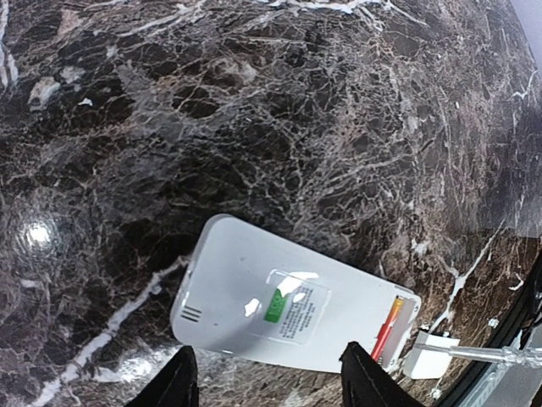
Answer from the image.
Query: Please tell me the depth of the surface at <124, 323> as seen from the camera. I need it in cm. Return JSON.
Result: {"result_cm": 10.9}
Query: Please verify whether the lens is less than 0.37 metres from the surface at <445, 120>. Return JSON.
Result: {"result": true}
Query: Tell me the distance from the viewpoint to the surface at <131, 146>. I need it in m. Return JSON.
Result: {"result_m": 0.109}
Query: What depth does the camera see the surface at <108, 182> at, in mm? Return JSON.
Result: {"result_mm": 106}
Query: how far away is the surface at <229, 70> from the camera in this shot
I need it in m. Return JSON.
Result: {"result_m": 0.123}
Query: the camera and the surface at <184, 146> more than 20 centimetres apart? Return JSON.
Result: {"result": false}
